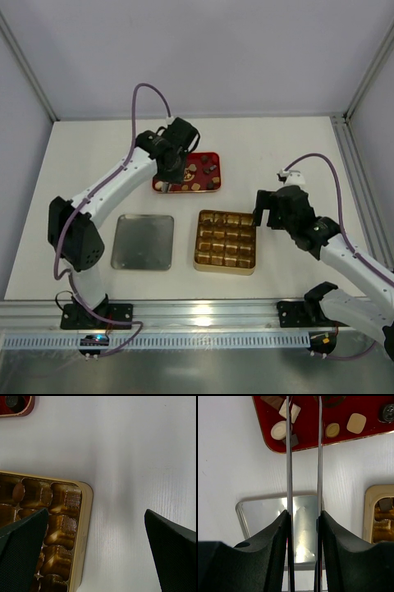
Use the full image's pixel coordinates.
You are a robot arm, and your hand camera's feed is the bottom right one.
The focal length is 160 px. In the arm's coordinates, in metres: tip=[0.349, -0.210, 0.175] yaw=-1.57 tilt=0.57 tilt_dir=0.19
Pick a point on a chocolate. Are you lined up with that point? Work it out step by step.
Chocolate: pixel (357, 423)
Spot straight below the gripper: (315, 477)
Gap right in the image ≈ 0.063 m
Gap up in the image ≈ 0.092 m
Image right, in the arm's axes = (cos(yaw), sin(yaw)) = (cos(-1.57), sin(-1.57)) = (0.001, -1.000)
Image up, in the arm's axes = (-sin(yaw), cos(yaw)) = (1.000, 0.001)
Move = gap right × image right + gap up × image up = 0.063 × (0.001, -1.000) + 0.092 × (1.000, 0.001) = (0.092, -0.063) m
Target = tip + move = (0.349, -0.210) + (0.092, -0.063) = (0.441, -0.273) m
Length of the move = √(0.092² + (-0.063)²) = 0.112 m
Lined up (within 0.02 m)? 0.112 ≥ 0.02, so no
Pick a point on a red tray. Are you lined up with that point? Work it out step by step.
Red tray: pixel (373, 426)
Spot straight below the gripper: (315, 477)
Gap right in the image ≈ 0.091 m
Gap up in the image ≈ 0.087 m
Image right, in the arm's axes = (cos(yaw), sin(yaw)) = (cos(-1.57), sin(-1.57)) = (0.001, -1.000)
Image up, in the arm's axes = (-sin(yaw), cos(yaw)) = (1.000, 0.001)
Move = gap right × image right + gap up × image up = 0.091 × (0.001, -1.000) + 0.087 × (1.000, 0.001) = (0.087, -0.091) m
Target = tip + move = (0.349, -0.210) + (0.087, -0.091) = (0.436, -0.301) m
Length of the move = √(0.087² + (-0.091)²) = 0.126 m
Lined up (within 0.02 m)? 0.126 ≥ 0.02, so no
